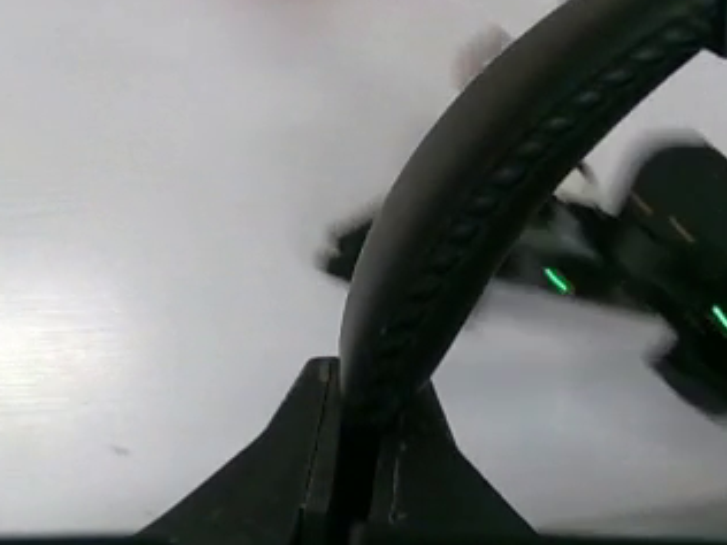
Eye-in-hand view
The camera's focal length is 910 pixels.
the spot at column 42, row 17 depth from viewpoint:
547 millimeters
the spot at column 590, row 169 depth from viewpoint:
633 millimeters
the spot at column 212, row 288 depth from viewpoint:
550 millimeters
the spot at column 557, row 148 depth from viewpoint:
109 millimeters
the spot at column 714, row 389 depth from viewpoint:
464 millimeters
